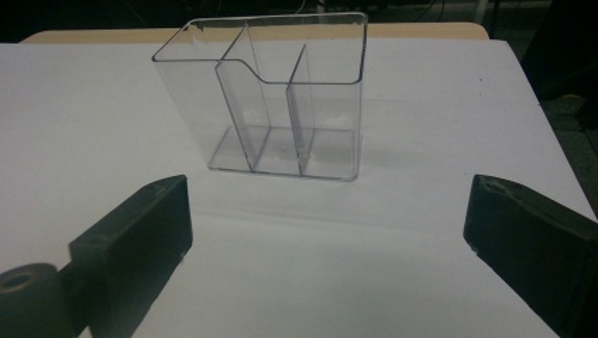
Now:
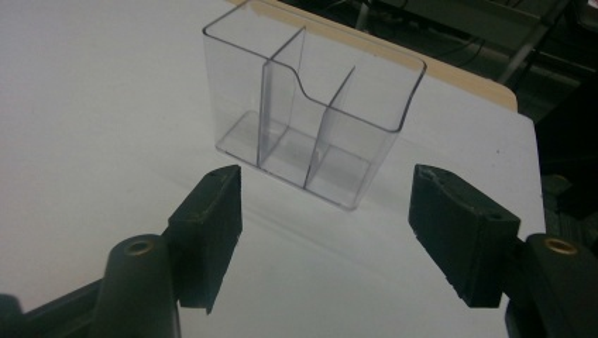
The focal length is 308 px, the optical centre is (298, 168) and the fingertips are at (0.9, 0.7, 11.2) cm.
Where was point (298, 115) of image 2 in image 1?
[277, 113]
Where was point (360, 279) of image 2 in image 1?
[381, 240]
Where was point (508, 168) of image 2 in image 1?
[497, 91]
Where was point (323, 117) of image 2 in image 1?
[288, 95]
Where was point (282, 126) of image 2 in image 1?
[264, 128]
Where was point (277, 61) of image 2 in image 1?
[226, 59]
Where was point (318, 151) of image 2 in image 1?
[300, 135]
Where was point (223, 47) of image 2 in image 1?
[174, 65]
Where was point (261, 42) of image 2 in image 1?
[210, 50]
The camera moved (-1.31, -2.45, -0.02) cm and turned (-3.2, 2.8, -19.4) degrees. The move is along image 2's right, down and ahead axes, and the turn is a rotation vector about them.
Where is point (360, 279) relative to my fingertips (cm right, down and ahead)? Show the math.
Match in image 1: (381, 240)
Lens distortion: small
With the camera's turn undone = (381, 240) rotated by (3.2, -2.8, 19.4) degrees = (339, 242)
Parallax in y = 242 − 279 = -37 px
Pixels from centre = 242 − 168 = 74 px
Depth = (focal length × move down − pixels from centre × move ahead) / parallax = (308 × (-2.45) − 74 × (-0.02)) / (-37) = (-754.6 − (-1.48)) / (-37) = -753.12 / (-37) = 20.4 cm
Right of the camera = (x − centre x) × depth / focal length = (360 − 298) × 20.4 / 308 = 4.1 cm
Down from the camera = (y − centre y) × depth / focal length = (279 − 168) × 20.4 / 308 = 7.4 cm
From the fingertips = (right, down, depth) − fingertips = (4.1, 7.4, 20.4) − (0.9, 0.7, 11.2) = (3.2, 6.7, 9.2) cm
If I closed now, would that point be between the fingertips? no
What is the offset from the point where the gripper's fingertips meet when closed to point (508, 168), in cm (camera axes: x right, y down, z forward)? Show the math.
Match in image 1: (497, 91)
Lens distortion: small
With the camera's turn undone = (497, 91) rotated by (3.2, -2.8, 19.4) degrees = (495, 142)
Parallax in y = 142 − 168 = -26 px
Pixels from centre = 142 − 168 = -26 px
Depth = (focal length × move down − pixels from centre × move ahead) / parallax = (308 × (-2.45) − (-26) × (-0.02)) / (-26) = (-754.6 − 0.52) / (-26) = -755.12 / (-26) = 29.0 cm
Right of the camera ≈ 20.0 cm
Down from the camera ≈ 0.0 cm
From the fingertips = (right, down, depth) − fingertips = (20.0, 0.0, 29.0) − (0.9, 0.7, 11.2) = (19.1, -0.7, 17.8) cm
If I closed now, would that point be between the fingertips? no
